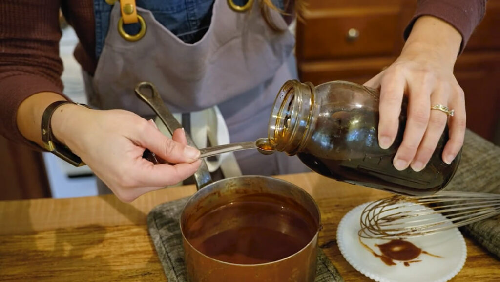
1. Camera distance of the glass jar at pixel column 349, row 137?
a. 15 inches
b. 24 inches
b.
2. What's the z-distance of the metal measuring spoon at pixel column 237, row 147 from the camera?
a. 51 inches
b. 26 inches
b.
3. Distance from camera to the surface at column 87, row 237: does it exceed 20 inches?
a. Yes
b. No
a.
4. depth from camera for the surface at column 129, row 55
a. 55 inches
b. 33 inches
b.
